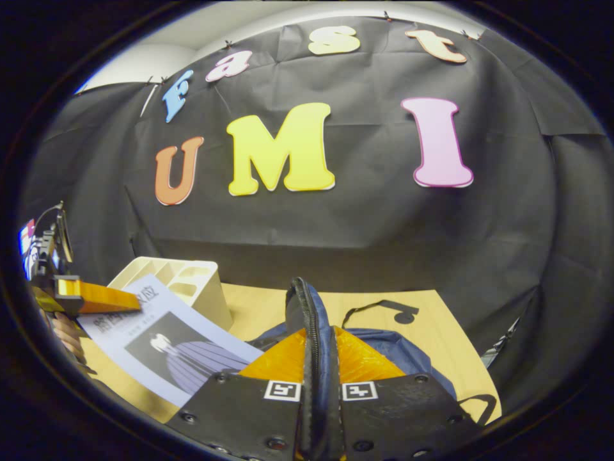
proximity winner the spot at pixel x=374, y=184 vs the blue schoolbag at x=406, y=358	the blue schoolbag at x=406, y=358
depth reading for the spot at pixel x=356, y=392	5.5 cm
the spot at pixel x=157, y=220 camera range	74.3 cm
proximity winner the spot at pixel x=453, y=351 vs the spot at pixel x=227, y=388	the spot at pixel x=227, y=388
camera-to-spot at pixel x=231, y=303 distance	59.1 cm
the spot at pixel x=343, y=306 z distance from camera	55.7 cm
